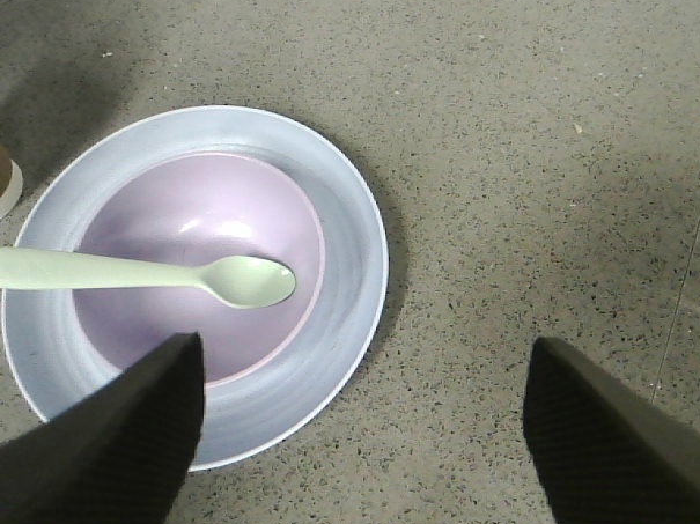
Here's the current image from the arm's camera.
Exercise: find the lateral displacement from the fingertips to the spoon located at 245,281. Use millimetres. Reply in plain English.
Taken left-right from the claw, the spoon located at 245,281 is located 72 millimetres to the left.
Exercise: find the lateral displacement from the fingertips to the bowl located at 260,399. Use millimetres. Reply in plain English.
Taken left-right from the claw, the bowl located at 260,399 is located 60 millimetres to the left.
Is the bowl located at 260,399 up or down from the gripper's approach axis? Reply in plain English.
For pointing at the bowl located at 260,399, the required vertical shift in the gripper's frame is down.
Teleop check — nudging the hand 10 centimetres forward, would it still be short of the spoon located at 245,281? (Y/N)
Y
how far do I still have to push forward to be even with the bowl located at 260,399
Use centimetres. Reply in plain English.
The gripper's remaining advance to be level with the bowl located at 260,399 is 16.0 centimetres.
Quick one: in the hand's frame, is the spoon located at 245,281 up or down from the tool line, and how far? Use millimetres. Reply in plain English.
The gripper's vertical error to the spoon located at 245,281, expressed in its own frame, is 76 millimetres down.
